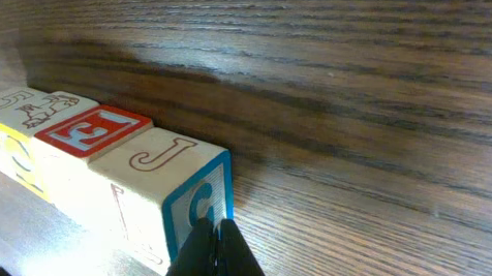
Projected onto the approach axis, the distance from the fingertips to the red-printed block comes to 2.5 centimeters.
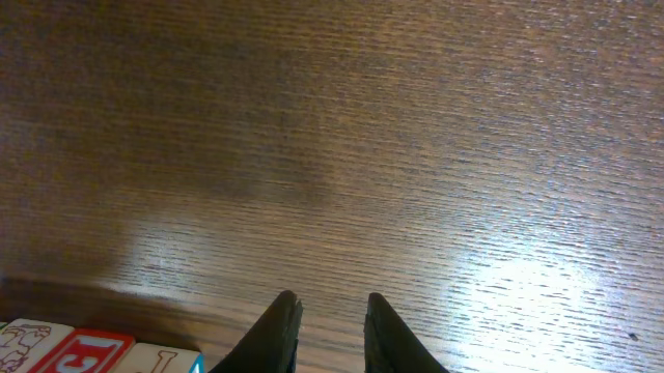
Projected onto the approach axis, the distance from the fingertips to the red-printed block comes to 2.8 centimeters.
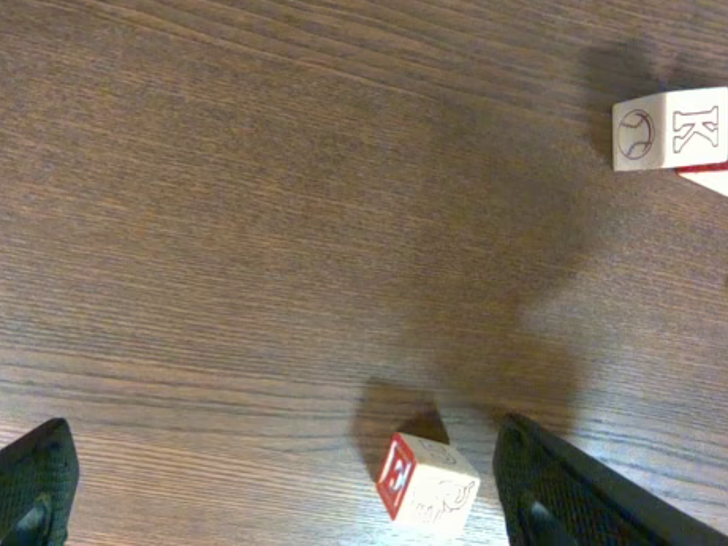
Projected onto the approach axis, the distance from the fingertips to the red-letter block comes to 8.1 centimeters.
